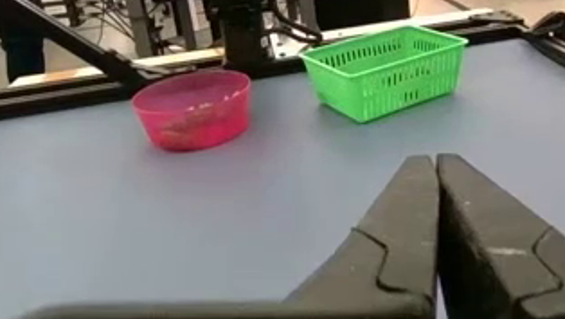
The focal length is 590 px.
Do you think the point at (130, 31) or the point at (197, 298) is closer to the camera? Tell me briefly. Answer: The point at (197, 298) is in front.
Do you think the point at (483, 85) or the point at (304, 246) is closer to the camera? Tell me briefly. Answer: The point at (304, 246) is in front.
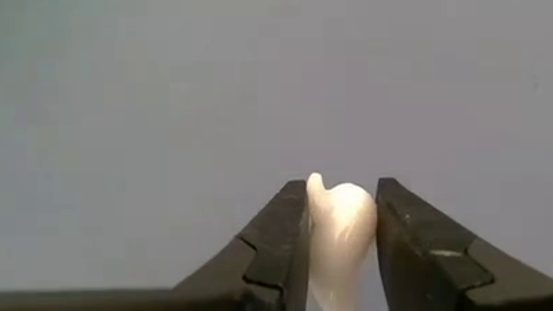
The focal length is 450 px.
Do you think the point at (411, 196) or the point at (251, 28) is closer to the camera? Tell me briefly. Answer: The point at (411, 196) is in front.
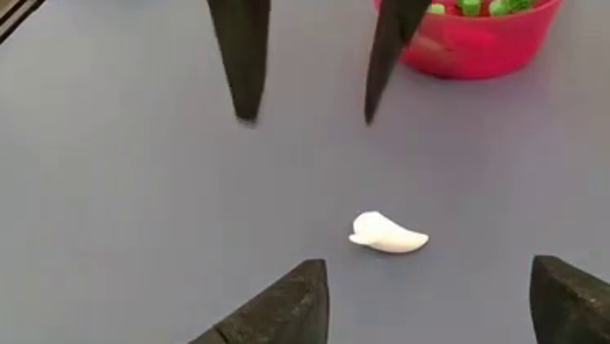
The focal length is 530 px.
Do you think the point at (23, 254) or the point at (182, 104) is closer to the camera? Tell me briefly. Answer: The point at (23, 254) is in front.
